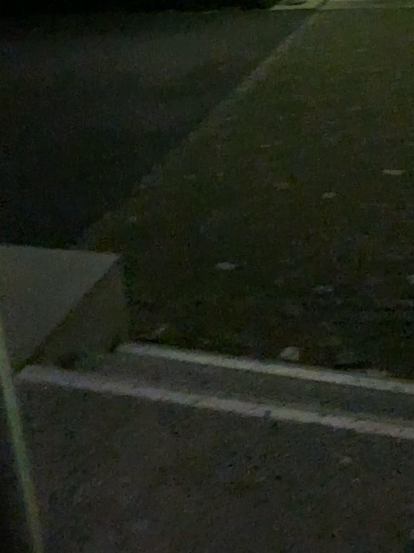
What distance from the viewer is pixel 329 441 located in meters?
2.10

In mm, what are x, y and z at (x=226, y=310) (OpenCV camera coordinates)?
(79, 140, 3551)

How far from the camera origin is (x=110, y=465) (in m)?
2.05

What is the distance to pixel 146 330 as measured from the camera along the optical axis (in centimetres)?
337

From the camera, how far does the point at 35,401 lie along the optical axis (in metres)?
2.33

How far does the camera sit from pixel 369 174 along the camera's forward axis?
4.92 metres

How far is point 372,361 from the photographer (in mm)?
3110

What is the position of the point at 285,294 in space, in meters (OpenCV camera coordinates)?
(0.34, 0.08, 3.67)

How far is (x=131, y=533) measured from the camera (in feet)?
6.04

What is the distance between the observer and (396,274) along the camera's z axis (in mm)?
3796

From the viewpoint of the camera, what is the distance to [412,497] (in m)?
1.91

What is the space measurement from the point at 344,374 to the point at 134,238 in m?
1.76

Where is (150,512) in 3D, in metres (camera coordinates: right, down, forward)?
(-0.13, 0.53, 1.90)
